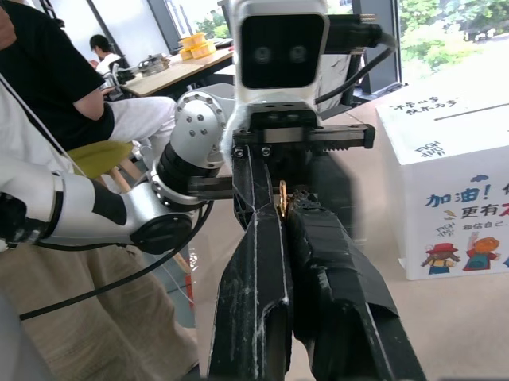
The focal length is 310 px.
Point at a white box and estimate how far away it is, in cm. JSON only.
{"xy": [446, 144], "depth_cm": 26.0}
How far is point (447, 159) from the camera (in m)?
0.253
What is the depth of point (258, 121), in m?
0.162
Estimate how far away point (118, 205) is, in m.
0.316
